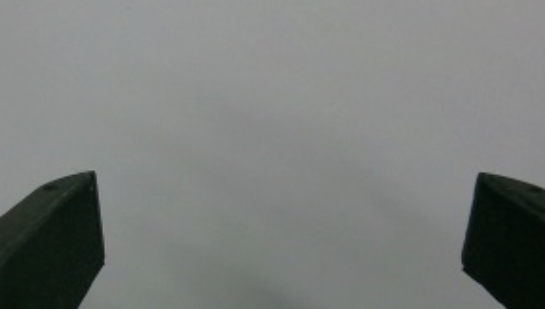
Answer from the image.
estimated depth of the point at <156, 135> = 160 mm
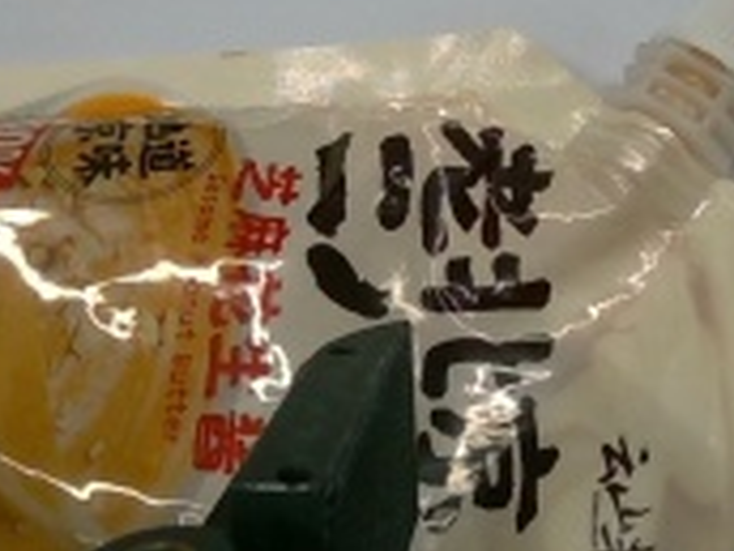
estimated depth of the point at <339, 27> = 162 mm
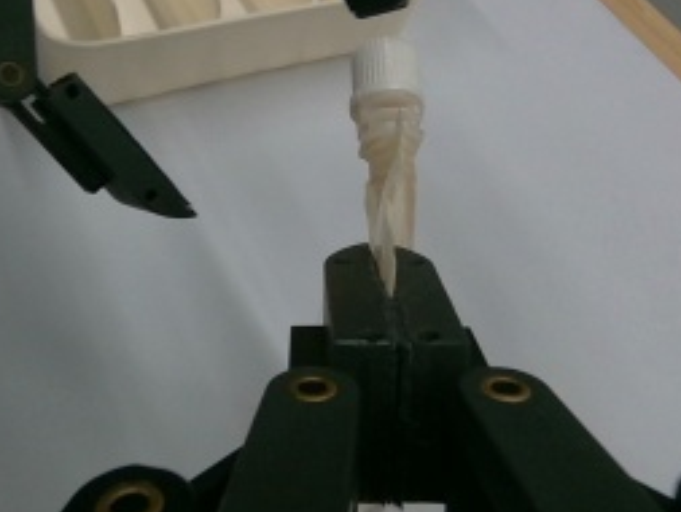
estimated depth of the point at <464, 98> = 375 mm
